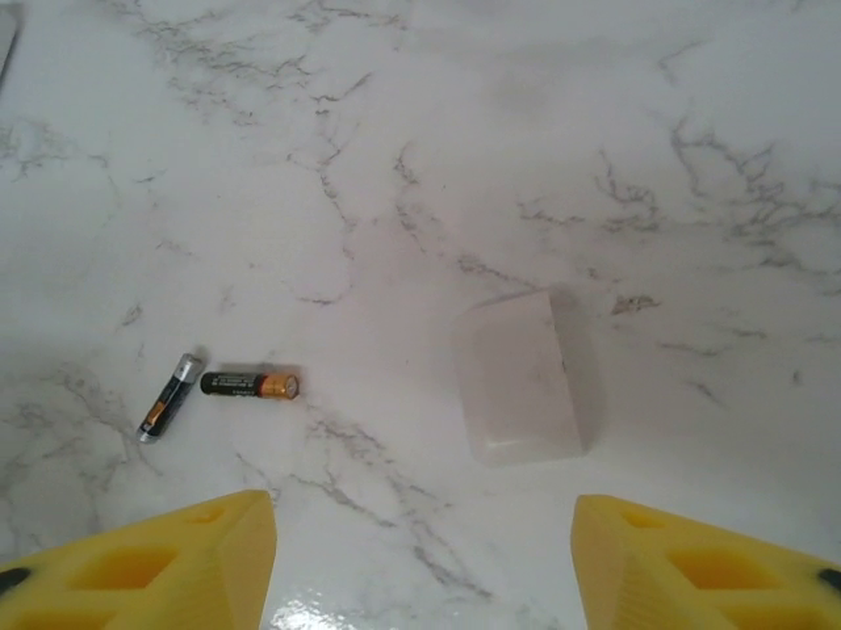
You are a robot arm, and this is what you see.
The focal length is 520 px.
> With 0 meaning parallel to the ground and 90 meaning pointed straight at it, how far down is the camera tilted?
66°
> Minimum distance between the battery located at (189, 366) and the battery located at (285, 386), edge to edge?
0.4 inches
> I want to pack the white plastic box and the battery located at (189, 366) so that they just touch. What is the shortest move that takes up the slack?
4.5 inches
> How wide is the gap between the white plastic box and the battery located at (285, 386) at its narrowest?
2.6 inches
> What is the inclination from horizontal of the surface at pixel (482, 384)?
0°
